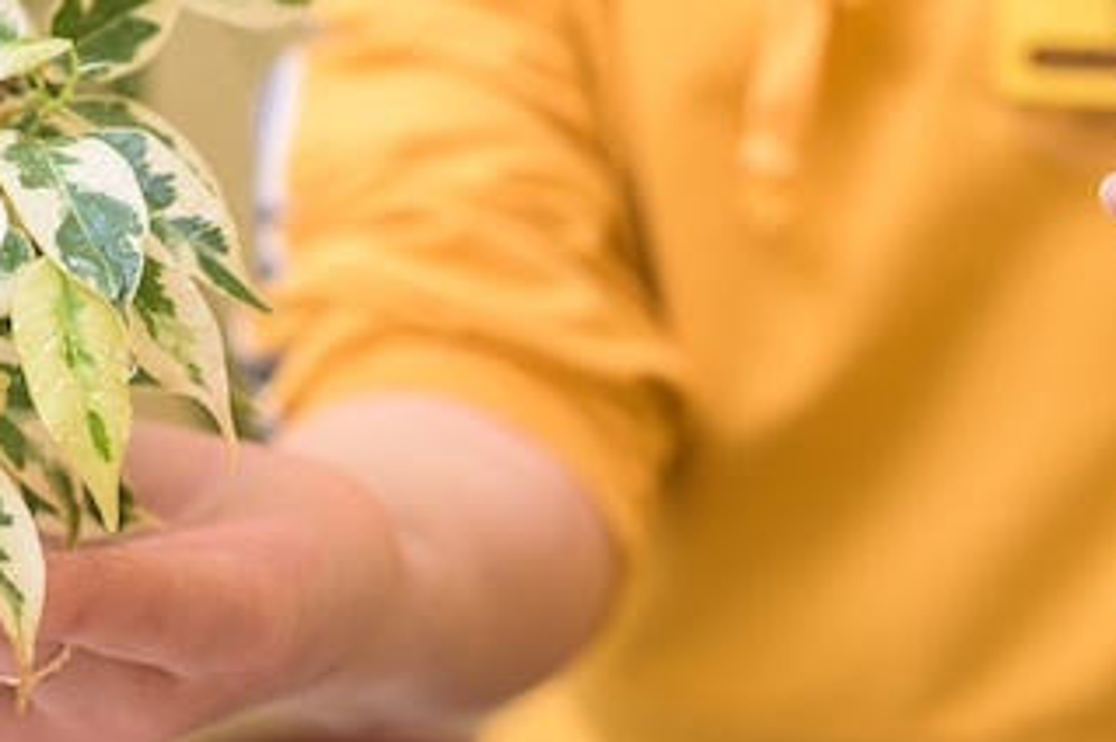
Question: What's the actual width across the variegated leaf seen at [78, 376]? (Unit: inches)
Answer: 0.8 in

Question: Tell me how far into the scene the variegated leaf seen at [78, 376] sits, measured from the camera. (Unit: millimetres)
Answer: 717 mm

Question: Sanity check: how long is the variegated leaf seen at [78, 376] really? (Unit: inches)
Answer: 2.0 in

